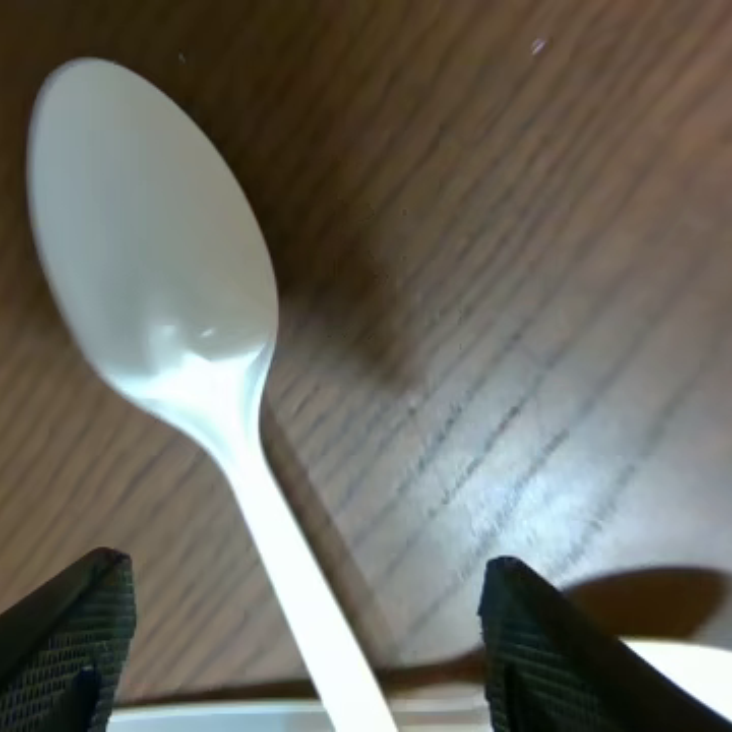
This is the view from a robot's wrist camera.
Relative to the gripper's current aim, how far over and up or down is the spoon at pixel <153, 253>?
Answer:
left: 1.0 inches / up: 1.7 inches
How much approach distance remains between the fingertips and the spoon at pixel <153, 253>?
Answer:
1.4 inches
